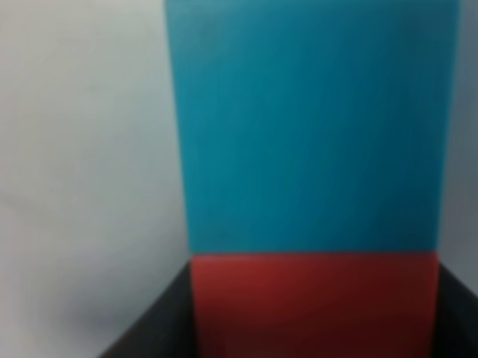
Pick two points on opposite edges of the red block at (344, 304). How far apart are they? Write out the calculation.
True span ≈ 4.6 cm
Opposite edges: (193, 304), (435, 304)
Span in the image = 435 - 193 = 242 px
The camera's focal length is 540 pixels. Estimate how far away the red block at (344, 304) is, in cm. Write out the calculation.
Distance from the camera = focal length × true span / span in the image = 540 × 4.6 / 242 = 10.3 cm
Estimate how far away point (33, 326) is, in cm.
14.1
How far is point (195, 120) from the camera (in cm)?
8.8
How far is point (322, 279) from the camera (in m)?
0.100
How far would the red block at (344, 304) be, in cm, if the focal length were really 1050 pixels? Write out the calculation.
Distance from the camera = focal length × true span / span in the image = 1050 × 4.6 / 242 = 20.0 cm
